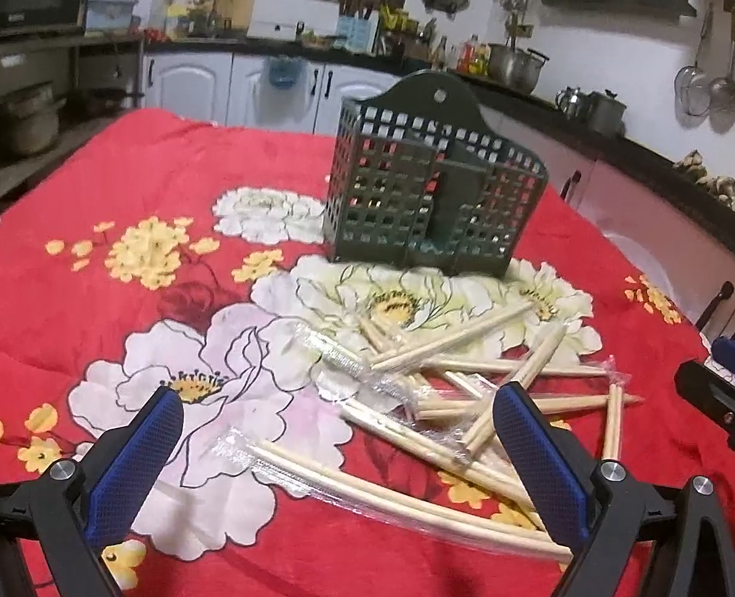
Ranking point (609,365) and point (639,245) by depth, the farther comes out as point (639,245).
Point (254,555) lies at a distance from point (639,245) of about 66 centimetres.
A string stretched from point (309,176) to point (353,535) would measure 39 centimetres.
